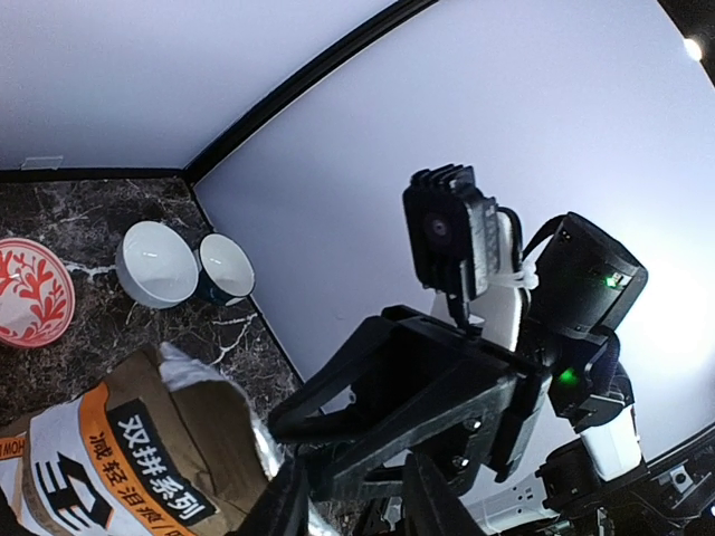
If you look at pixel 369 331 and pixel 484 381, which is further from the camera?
pixel 369 331

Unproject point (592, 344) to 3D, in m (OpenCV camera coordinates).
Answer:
(0.164, 0.050, 0.218)

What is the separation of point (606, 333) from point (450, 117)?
0.480m

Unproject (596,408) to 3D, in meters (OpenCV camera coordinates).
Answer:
(0.176, 0.098, 0.221)

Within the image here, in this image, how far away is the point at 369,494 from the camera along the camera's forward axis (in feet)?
0.430

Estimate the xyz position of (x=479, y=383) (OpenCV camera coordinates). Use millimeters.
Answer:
(52, 45, 142)

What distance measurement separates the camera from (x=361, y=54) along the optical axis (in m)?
0.613

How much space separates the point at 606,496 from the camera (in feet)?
1.074

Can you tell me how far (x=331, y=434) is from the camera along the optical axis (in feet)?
0.542

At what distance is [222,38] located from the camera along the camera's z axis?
1.440ft

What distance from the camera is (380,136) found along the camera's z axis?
2.072ft

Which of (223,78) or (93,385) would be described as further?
(223,78)

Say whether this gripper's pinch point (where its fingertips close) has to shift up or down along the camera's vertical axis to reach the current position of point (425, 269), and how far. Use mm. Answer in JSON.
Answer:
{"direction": "up", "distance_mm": 54}

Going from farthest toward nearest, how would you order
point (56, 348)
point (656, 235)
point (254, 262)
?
point (254, 262), point (656, 235), point (56, 348)

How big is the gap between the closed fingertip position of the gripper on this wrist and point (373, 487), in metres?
0.049

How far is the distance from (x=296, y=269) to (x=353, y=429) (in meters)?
0.561

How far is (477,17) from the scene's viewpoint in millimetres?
542

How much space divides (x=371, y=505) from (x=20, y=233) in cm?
71.2

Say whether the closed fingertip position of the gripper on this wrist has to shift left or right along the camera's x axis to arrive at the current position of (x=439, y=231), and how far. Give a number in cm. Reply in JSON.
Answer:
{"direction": "right", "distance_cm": 3.6}

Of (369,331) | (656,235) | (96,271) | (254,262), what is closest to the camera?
(369,331)

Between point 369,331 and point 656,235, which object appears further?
point 656,235

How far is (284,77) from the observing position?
0.627 metres

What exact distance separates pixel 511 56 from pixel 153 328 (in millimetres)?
695

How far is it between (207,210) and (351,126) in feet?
1.131

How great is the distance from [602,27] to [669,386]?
2.226 feet

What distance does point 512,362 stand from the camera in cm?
16.2

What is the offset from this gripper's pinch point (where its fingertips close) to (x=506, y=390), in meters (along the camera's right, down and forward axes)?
(0.063, -0.004, 0.051)
